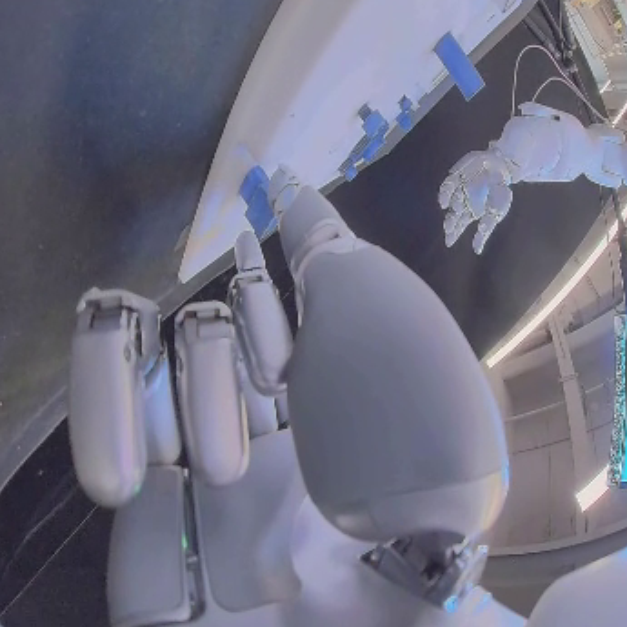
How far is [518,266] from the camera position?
0.98 m

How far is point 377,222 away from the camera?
3.453ft

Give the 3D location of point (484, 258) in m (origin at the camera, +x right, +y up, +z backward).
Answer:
(0.833, 0.195, -1.007)

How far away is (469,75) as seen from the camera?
0.09m

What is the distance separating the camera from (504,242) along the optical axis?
3.130 feet

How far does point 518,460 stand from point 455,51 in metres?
3.32

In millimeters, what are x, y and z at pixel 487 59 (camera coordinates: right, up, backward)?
(621, 700, -532)

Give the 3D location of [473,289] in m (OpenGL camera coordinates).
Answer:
(0.815, 0.080, -1.090)

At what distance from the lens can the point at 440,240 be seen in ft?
3.35

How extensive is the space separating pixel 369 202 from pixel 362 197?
3.8cm

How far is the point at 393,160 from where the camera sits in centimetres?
91.8

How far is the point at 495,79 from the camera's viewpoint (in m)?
0.55

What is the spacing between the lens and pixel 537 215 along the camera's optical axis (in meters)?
0.86

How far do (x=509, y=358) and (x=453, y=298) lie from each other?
2070 millimetres

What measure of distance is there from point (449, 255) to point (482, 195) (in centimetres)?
83.2

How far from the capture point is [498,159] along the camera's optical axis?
11.42 inches
